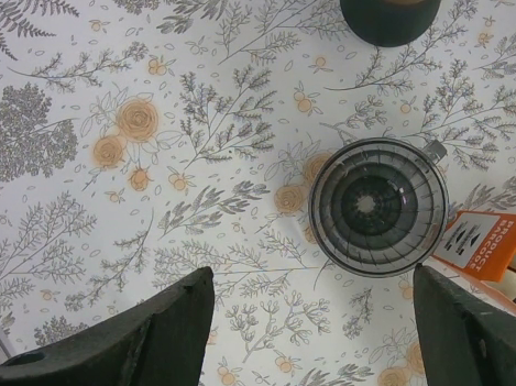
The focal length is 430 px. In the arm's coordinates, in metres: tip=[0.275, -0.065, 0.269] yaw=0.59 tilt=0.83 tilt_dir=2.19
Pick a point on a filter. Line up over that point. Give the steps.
Filter: pixel (379, 197)
Going straight down, the gripper lands at: (322, 238)
Gap right in the image ≈ 0.051 m
Gap up in the image ≈ 0.032 m
Image right, in the arm's axes = (cos(yaw), sin(yaw)) = (cos(0.59), sin(0.59)) = (0.831, 0.556)
Image up, in the arm's axes = (-sin(yaw), cos(yaw)) = (-0.556, 0.831)
Move = gap right × image right + gap up × image up = 0.051 × (0.831, 0.556) + 0.032 × (-0.556, 0.831) = (0.025, 0.055) m
Goal = tip + move = (0.275, -0.065) + (0.025, 0.055) = (0.300, -0.010) m
Length of the move = √(0.025² + 0.055²) = 0.060 m
Already lined up (within 0.02 m)? 0.060 ≥ 0.02, so no
